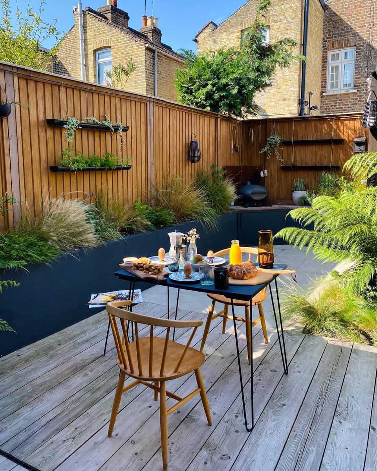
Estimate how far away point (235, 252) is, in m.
2.72
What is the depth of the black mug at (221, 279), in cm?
229.5
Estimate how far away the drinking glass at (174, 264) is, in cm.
265.6
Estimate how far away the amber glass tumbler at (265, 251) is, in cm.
273.6
